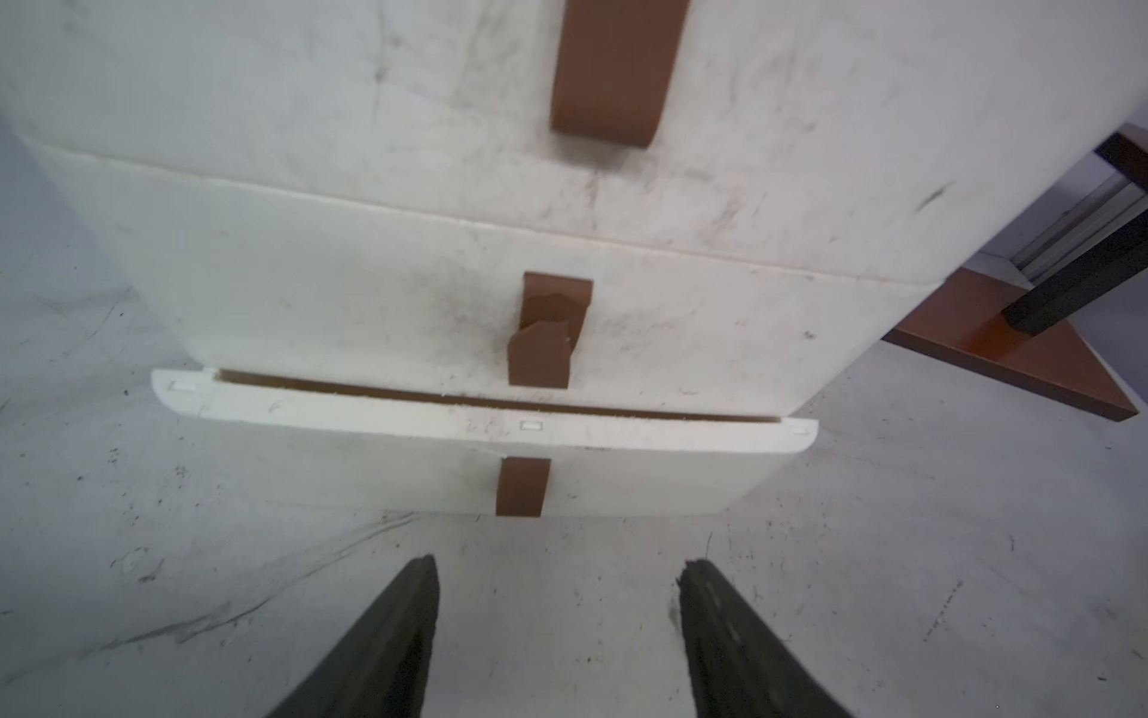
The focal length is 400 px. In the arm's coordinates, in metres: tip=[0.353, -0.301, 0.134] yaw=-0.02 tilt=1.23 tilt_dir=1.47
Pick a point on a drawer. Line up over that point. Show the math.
Drawer: pixel (292, 285)
Going straight down, the gripper lands at: (509, 661)
Gap right in the picture ≈ -0.081 m
Gap up in the picture ≈ 0.060 m
Picture right, in the arm's axes = (cos(yaw), sin(yaw)) = (cos(-0.02), sin(-0.02)) = (1.000, -0.020)
Picture up, in the arm's axes = (-sin(yaw), cos(yaw)) = (0.020, 1.000)
Move = gap right * picture right + gap up * picture up = -0.081 * (1.000, -0.020) + 0.060 * (0.020, 1.000) = (-0.080, 0.062) m
Goal = tip + move = (0.353, -0.301) + (-0.080, 0.062) = (0.273, -0.239) m
Length of the move = sqrt((-0.080)^2 + 0.062^2) = 0.101 m
Lined up already (within 0.02 m)? 0.101 >= 0.02, so no
